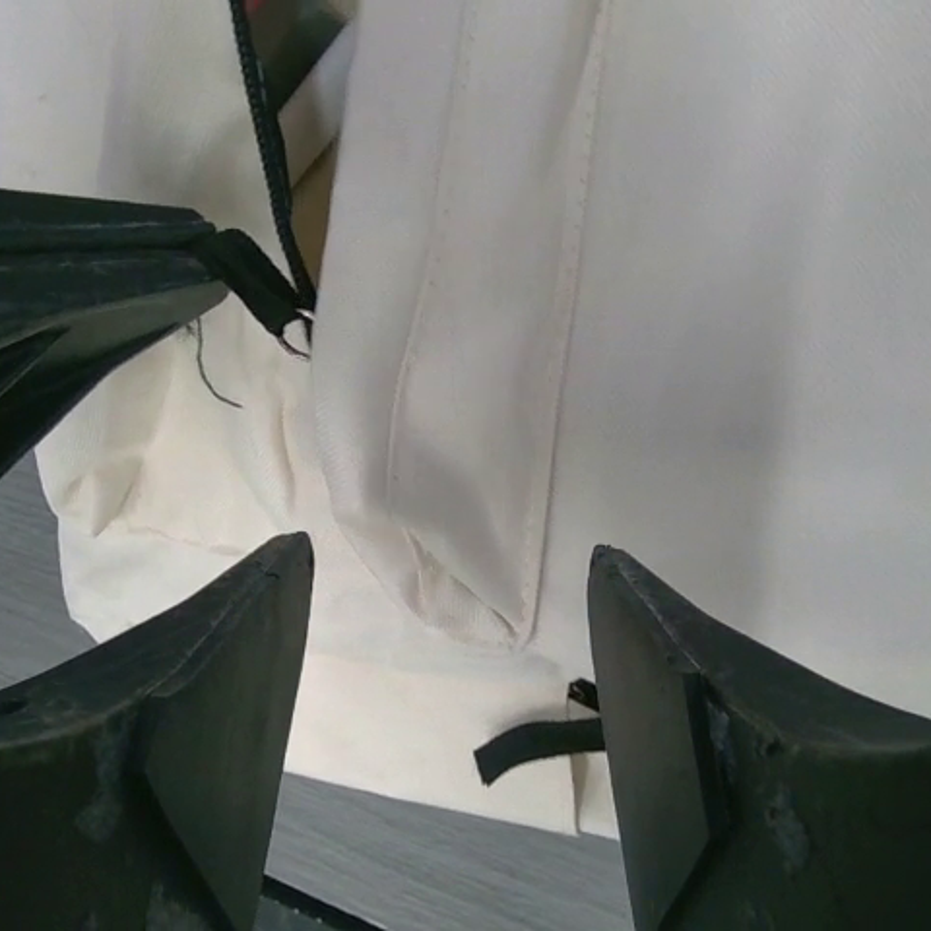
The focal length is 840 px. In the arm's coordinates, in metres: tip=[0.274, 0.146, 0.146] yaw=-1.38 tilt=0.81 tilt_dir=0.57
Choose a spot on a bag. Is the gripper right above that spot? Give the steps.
Bag: at (468, 427)
Going straight down, the gripper lands at: (512, 521)
Gap right in the image ~ -0.008 m
Gap up in the image ~ 0.021 m
Image right, in the arm's axes = (cos(yaw), sin(yaw)) = (cos(-1.38), sin(-1.38)) = (0.190, -0.982)
Image up, in the arm's axes = (-sin(yaw), cos(yaw)) = (0.982, 0.190)
Move = gap right * image right + gap up * image up = -0.008 * (0.190, -0.982) + 0.021 * (0.982, 0.190) = (0.019, 0.012) m
Goal = tip + move = (0.274, 0.146) + (0.019, 0.012) = (0.293, 0.158) m
Distance to move = sqrt(0.019**2 + 0.012**2) = 0.022 m
Lined up (within 0.02 m)? 0.022 >= 0.02, so no
